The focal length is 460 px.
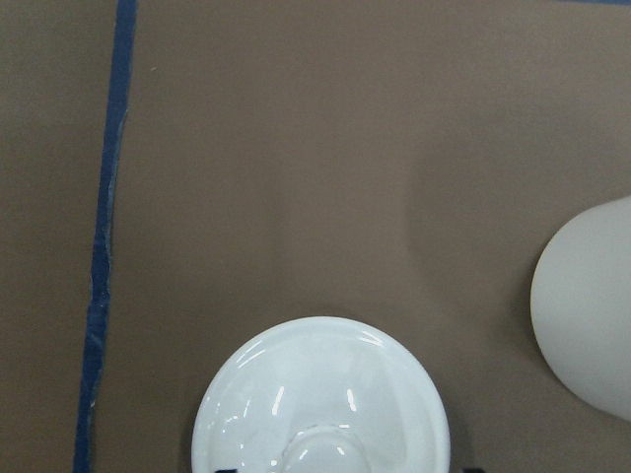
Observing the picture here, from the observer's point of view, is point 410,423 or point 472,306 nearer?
point 410,423

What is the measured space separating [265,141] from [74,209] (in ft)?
0.307

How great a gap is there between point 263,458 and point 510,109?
0.195m

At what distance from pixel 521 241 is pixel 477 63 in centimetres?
9.0

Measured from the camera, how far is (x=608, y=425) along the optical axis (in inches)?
8.20

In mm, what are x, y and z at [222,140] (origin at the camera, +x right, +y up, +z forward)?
(-44, 46, 217)

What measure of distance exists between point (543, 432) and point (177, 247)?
7.35 inches

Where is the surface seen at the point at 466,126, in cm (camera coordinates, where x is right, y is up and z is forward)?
(7.3, 5.4, 22.1)

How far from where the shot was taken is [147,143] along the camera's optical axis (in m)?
0.215

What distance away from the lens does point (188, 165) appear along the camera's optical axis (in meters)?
0.215

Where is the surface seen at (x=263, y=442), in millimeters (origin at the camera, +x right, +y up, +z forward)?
(-21, -83, 185)

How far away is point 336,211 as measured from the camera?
21.5 cm

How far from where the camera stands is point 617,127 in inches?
8.82

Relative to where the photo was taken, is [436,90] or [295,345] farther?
[436,90]

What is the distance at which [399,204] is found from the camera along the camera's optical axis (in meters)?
0.216

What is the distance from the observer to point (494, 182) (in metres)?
0.219

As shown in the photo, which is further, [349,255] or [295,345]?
[349,255]

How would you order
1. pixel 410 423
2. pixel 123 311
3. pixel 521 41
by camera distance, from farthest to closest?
pixel 521 41
pixel 123 311
pixel 410 423

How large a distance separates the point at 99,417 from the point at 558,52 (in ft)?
0.910

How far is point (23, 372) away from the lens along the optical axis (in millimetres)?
202

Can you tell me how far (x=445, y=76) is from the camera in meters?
0.224

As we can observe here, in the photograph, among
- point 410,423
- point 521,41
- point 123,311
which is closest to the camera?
point 410,423

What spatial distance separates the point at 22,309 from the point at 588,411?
26.1cm
